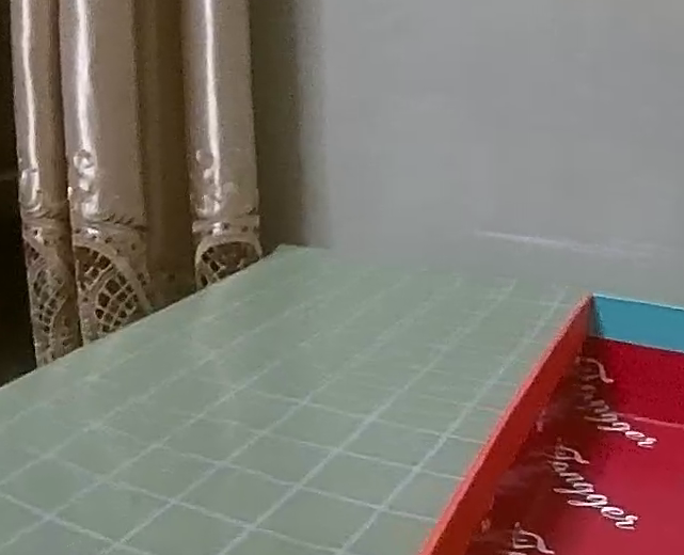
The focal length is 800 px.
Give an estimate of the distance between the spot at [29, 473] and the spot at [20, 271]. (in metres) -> 0.465 m
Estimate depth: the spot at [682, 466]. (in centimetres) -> 31.4 cm
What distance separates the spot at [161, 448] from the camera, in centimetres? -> 34.1 cm
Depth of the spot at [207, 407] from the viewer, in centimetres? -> 38.0 cm
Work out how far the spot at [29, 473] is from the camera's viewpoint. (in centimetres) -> 31.6 cm
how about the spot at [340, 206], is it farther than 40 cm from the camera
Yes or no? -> Yes
